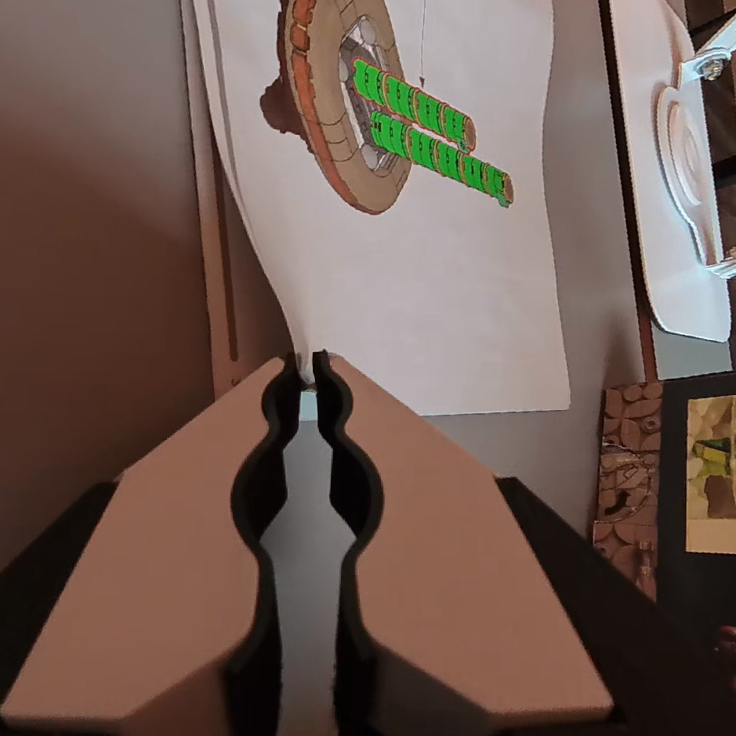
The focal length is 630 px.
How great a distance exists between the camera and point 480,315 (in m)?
0.227

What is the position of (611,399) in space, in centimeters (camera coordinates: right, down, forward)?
(10.7, 1.6, 29.1)

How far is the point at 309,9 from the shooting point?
182 mm

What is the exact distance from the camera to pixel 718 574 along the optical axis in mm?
231

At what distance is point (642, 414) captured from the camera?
0.280 meters

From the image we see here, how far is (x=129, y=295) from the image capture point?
0.414ft

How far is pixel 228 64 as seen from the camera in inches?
6.15

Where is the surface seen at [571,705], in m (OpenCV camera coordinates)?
(0.021, 0.035, 0.064)

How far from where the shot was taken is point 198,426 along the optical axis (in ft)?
0.346

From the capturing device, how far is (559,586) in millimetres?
79

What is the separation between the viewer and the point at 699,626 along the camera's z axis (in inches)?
8.94

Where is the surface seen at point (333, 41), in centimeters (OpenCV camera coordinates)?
(-1.1, -9.1, 18.7)
